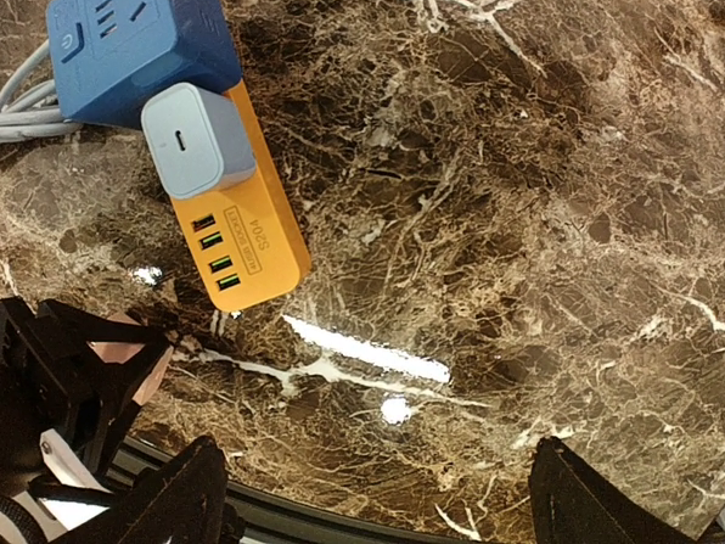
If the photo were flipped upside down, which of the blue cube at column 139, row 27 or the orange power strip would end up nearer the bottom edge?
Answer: The blue cube
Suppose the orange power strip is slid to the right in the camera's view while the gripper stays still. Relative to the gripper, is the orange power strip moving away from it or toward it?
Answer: Toward it
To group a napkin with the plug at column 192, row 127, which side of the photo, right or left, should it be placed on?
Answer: Left
